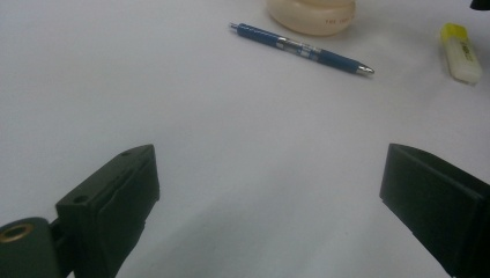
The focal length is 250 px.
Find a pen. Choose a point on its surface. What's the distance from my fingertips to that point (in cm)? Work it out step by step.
Where the fingertips would meet: pixel (266, 155), depth ~ 11.4 cm
Pen: pixel (301, 48), depth ~ 24.4 cm
Forward = object depth - fingertip depth = 24.4 - 11.4 = 13.0 cm
Right of the fingertips ~ 4.5 cm
Down from the fingertips ~ -9.6 cm
Straight-line distance = sqrt(forward**2 + right**2 + down**2) = sqrt(13.0**2 + 4.5**2 + (-9.6)**2) = 16.8 cm
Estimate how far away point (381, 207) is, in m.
0.154
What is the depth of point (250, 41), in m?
0.256
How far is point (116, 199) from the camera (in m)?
0.066
